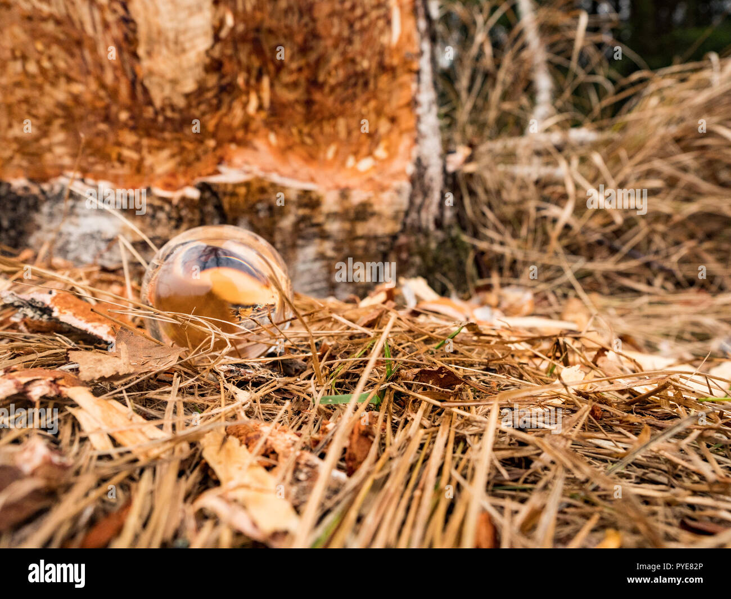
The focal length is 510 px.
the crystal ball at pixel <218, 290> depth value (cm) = 27.4
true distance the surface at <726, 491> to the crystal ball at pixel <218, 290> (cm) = 23.9
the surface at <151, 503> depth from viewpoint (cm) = 16.6
